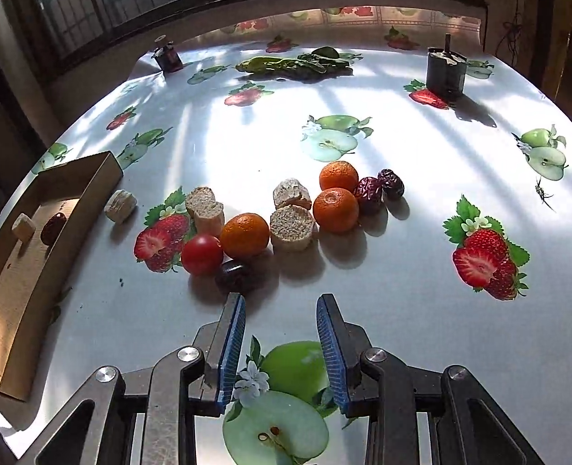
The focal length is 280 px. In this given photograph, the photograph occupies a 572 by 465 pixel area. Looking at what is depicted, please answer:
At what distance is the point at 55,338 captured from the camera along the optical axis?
0.589 feet

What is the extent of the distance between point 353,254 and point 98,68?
187.6 cm

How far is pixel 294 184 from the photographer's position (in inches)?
8.07

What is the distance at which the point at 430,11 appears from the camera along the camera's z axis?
0.400 m

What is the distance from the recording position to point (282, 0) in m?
0.907

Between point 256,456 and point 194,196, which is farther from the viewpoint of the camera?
point 194,196

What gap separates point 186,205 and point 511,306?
0.877ft

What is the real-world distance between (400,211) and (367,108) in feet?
0.550

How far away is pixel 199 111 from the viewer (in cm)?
37.3

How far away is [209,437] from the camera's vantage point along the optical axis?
130 mm

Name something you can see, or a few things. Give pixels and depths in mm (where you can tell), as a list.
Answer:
- dark jar (167, 58): 559 mm
- dark fruit (234, 275): 176 mm
- tray (33, 278)
- cherry tomato (200, 254): 186 mm
- small black pot (446, 70): 281 mm

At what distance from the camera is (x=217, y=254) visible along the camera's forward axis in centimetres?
18.9

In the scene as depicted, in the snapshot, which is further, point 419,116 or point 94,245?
point 419,116

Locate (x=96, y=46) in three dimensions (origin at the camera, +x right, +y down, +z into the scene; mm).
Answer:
(-1185, -1171, 1166)

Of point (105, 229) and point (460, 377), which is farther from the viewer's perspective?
point (105, 229)

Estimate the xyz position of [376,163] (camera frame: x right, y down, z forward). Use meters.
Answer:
(0.085, -0.064, 0.245)

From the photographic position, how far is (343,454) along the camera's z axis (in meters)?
0.115

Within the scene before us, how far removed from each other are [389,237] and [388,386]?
0.475ft
